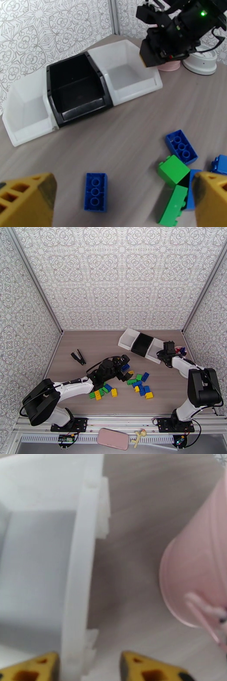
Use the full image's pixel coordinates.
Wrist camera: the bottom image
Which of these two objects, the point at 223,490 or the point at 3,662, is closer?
the point at 223,490

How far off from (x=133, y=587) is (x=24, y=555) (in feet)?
0.36

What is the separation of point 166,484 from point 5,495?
165mm

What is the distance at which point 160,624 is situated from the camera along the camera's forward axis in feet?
0.49

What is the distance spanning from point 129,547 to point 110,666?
0.353 feet

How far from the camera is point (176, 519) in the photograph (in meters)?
0.17

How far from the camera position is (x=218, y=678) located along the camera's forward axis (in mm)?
133

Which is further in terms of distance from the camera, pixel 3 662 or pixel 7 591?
pixel 7 591

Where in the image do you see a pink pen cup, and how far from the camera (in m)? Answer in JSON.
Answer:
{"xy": [197, 566], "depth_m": 0.079}

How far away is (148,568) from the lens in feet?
0.52

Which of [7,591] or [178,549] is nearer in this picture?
[178,549]

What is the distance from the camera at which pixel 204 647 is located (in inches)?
5.58

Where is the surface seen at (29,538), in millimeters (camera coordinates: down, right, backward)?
(-29, -84, -167)

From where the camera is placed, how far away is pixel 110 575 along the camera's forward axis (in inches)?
6.20

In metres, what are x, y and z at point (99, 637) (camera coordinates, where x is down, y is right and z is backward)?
(0.059, -0.011, -0.147)

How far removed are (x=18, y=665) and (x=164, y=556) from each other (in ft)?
0.44

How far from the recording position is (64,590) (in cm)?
15.6

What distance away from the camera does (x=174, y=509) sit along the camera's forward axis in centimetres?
17.0
